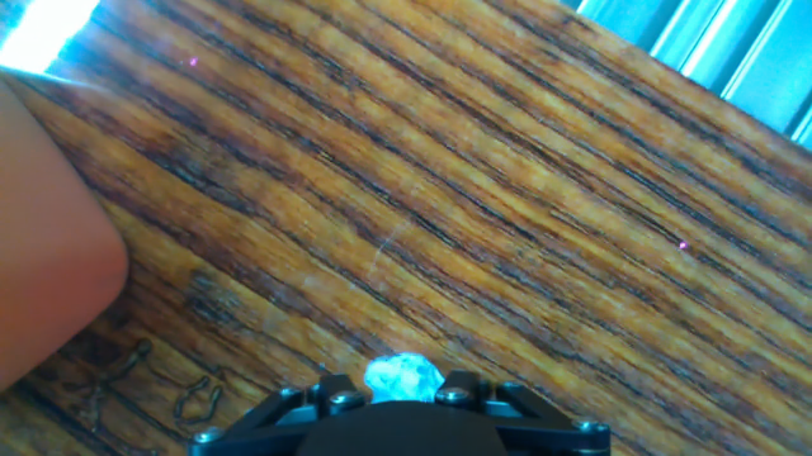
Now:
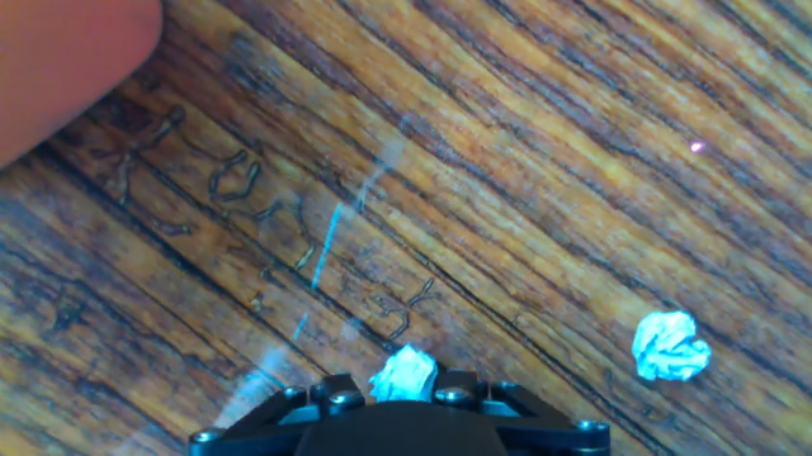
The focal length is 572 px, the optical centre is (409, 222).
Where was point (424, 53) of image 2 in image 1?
[370, 277]
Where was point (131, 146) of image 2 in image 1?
[101, 378]
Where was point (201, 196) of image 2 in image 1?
[167, 422]
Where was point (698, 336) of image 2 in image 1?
out of view
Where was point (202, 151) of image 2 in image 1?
[167, 379]
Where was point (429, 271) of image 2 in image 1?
out of view
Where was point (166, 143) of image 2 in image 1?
[134, 374]
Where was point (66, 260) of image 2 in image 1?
out of view
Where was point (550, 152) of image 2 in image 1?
[495, 360]
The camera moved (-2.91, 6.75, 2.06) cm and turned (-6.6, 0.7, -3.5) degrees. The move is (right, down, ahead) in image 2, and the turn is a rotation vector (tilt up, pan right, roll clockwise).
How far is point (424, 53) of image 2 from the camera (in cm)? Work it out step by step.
Same point in image 1: (370, 277)
Lens distortion: small
Without the rotation = (370, 277) rotated by (6.6, -0.7, 3.5) degrees = (362, 208)
Parallax in y = 208 - 53 = 155 px
Pixels from centre = 208 - 222 = -14 px
Depth = (focal length × move down - pixels from centre × move ahead) / parallax = (572 × 6.75 - (-14) × 2.06) / 155 = (3861 - (-28.84)) / 155 = 3889.84 / 155 = 25.1 cm
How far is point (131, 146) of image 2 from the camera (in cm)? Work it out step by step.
Same point in image 1: (101, 378)
Lens distortion: small
Without the rotation = (101, 378) rotated by (6.6, -0.7, 3.5) degrees = (92, 291)
Parallax in y = 291 - 146 = 145 px
Pixels from centre = 291 - 222 = 69 px
Depth = (focal length × move down - pixels from centre × move ahead) / parallax = (572 × 6.75 - 69 × 2.06) / 145 = (3861 - 142.14) / 145 = 3718.86 / 145 = 25.6 cm
